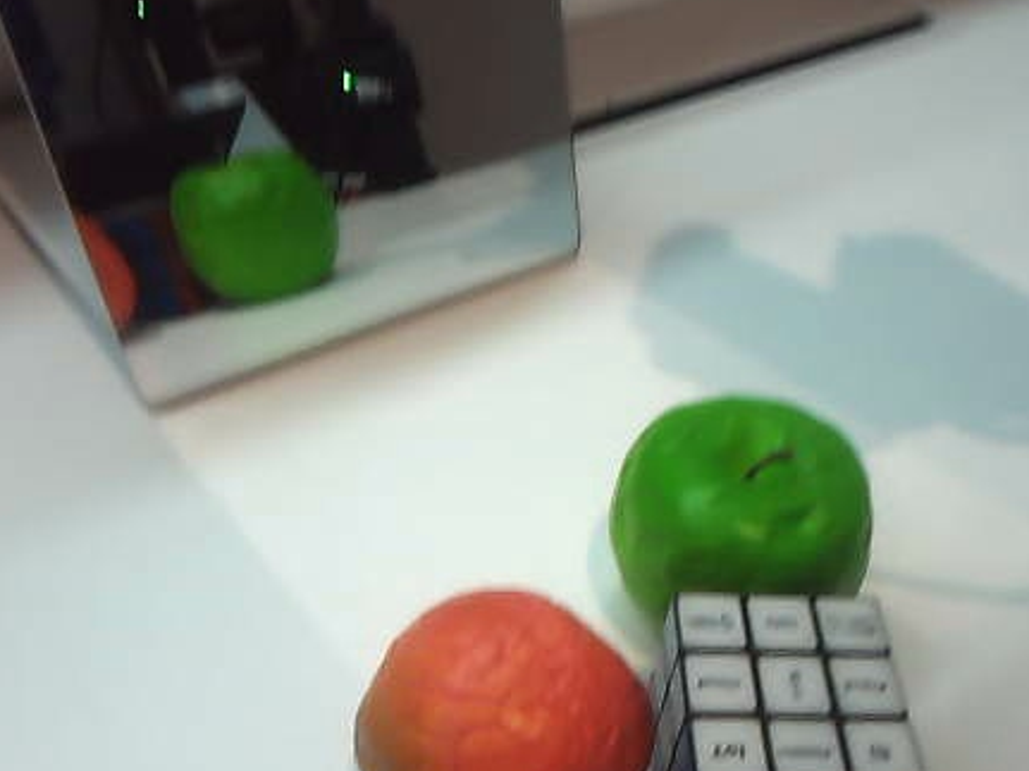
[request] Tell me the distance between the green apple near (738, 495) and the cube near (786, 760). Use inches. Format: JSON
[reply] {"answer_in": 3.0}
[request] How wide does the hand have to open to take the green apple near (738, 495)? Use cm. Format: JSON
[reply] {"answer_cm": 7.4}
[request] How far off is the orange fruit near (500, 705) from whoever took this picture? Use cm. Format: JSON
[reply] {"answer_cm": 24.7}
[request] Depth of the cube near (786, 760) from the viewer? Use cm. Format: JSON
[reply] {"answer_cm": 26.0}
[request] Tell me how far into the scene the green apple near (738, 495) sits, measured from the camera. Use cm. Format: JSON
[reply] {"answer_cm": 30.0}
